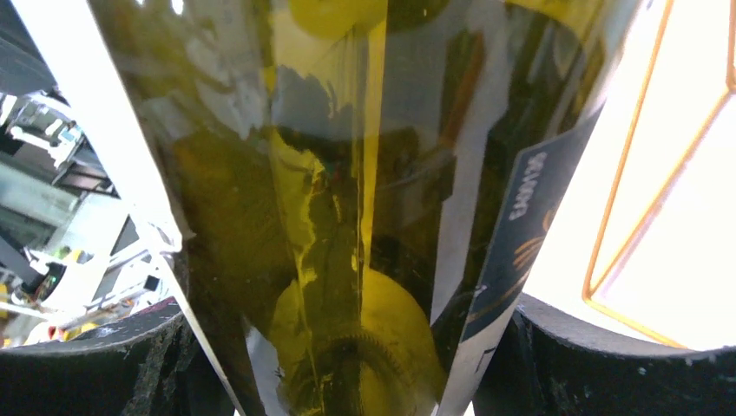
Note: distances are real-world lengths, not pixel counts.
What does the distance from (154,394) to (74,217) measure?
179.54 inches

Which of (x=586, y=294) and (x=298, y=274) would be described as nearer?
(x=298, y=274)

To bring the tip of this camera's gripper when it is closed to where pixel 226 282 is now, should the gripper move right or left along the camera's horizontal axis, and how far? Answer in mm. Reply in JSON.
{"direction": "left", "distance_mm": 20}

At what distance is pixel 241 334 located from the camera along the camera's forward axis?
0.07m

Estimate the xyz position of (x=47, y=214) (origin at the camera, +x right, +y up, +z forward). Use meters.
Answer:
(-2.959, -0.035, 3.416)

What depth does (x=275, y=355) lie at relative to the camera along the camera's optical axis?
0.230ft

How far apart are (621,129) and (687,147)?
51 mm

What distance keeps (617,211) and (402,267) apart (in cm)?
29.6

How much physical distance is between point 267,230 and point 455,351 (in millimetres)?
44

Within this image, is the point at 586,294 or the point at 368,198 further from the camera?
the point at 586,294

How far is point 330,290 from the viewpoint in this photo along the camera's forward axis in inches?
2.48

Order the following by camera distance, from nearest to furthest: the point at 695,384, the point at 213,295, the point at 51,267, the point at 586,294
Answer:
the point at 695,384
the point at 213,295
the point at 586,294
the point at 51,267

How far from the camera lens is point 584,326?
0.268ft

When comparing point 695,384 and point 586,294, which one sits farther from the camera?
point 586,294

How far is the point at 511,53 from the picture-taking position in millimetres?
48

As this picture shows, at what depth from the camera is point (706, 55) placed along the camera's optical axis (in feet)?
1.00

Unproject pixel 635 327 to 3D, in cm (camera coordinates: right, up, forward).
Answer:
(17.9, -7.8, 24.8)

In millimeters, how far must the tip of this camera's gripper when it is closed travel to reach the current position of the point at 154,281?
730

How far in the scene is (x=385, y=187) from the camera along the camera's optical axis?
55 mm

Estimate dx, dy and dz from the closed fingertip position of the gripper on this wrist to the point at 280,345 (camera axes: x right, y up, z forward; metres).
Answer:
(-0.012, -0.004, -0.080)

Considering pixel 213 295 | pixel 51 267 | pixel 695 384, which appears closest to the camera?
pixel 695 384

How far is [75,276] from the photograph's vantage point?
87.0cm

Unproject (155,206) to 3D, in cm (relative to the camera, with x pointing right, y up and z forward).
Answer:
(-3.2, 0.1, 5.6)

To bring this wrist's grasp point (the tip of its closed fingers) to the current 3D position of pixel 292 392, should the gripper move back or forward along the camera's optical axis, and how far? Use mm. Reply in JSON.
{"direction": "back", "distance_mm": 73}

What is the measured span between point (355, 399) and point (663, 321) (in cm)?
25.8

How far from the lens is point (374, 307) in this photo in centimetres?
6.5

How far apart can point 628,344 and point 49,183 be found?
4.44m
